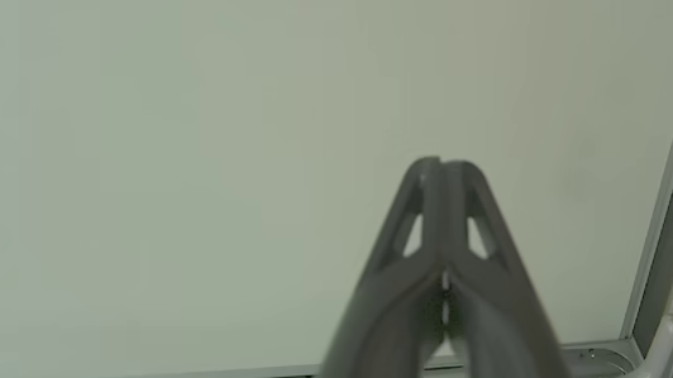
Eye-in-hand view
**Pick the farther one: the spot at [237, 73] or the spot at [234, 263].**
The spot at [234, 263]

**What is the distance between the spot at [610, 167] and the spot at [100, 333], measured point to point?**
77.4 cm

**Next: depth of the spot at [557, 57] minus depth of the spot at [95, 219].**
-15.3 cm

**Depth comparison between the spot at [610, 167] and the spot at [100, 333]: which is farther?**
The spot at [100, 333]

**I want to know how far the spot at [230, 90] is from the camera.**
74.9 cm

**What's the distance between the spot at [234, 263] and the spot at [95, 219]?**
18.9 cm

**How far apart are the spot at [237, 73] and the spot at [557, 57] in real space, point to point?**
38.1 cm

